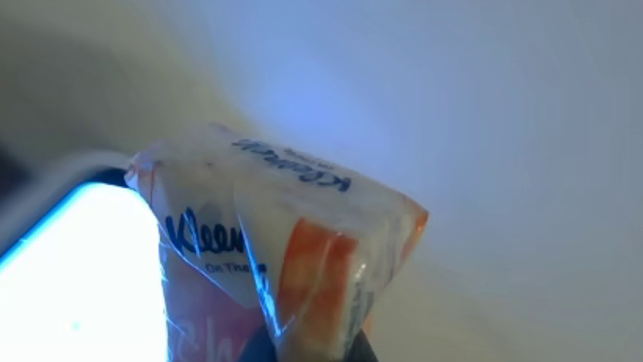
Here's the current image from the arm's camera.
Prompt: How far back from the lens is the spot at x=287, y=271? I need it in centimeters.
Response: 7.5 cm.

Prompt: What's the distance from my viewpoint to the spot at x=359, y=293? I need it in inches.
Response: 3.0 in.

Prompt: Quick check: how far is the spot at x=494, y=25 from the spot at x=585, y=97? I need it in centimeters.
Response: 4.0 cm.

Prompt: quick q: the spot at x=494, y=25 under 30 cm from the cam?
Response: Yep.

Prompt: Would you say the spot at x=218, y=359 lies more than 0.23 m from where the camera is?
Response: Nope.

